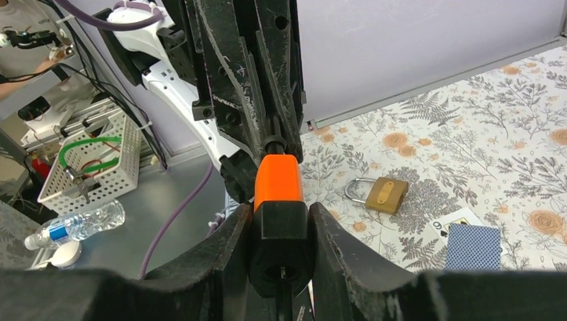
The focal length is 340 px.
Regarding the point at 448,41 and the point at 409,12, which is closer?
the point at 409,12

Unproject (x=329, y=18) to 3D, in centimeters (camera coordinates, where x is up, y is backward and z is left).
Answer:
(30.2, -72.8, -9.8)

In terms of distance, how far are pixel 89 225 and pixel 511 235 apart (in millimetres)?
768

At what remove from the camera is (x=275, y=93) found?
17.3 centimetres

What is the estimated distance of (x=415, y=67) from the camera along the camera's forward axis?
0.821 meters

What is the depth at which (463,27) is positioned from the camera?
2.540ft

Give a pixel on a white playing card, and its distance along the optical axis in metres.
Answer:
(448, 222), 0.493 metres

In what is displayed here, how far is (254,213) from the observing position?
4.82 inches

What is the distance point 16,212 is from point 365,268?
2.593 metres

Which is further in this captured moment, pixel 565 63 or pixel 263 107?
pixel 565 63

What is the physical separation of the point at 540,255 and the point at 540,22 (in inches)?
24.96

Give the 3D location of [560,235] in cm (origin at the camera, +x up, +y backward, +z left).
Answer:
(-9.7, -43.1, -35.6)

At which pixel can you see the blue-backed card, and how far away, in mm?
[474,247], 454 mm

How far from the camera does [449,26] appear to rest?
2.521 ft

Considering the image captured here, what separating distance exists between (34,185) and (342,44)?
2.640 m

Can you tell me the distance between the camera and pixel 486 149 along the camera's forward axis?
1.879 feet

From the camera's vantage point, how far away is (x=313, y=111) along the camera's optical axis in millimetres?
865

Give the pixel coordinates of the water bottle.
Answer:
[76,227]

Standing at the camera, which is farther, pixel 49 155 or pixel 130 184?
pixel 49 155

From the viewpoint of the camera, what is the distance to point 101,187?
2.526 feet
